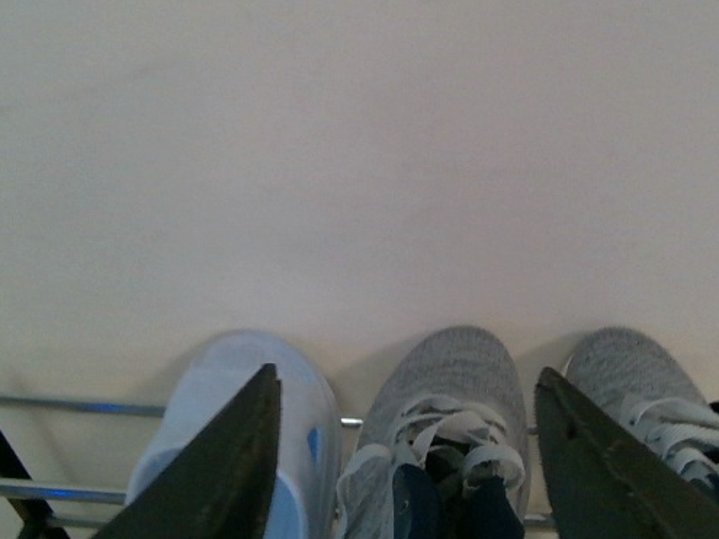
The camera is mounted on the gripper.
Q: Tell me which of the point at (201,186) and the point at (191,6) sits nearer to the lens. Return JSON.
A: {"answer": "point at (191,6)"}
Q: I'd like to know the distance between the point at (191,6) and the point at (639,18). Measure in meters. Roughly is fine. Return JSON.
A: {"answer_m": 0.20}
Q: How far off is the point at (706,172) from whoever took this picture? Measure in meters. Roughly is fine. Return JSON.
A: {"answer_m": 0.29}
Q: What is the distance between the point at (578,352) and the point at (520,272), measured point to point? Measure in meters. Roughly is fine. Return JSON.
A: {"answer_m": 0.07}
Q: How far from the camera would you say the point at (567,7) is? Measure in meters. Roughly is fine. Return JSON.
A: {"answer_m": 0.24}
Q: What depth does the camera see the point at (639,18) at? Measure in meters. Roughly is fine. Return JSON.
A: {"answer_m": 0.24}
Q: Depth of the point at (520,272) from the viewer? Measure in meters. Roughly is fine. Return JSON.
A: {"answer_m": 0.33}
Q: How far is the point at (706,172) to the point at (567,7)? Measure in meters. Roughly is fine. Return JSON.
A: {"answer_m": 0.12}
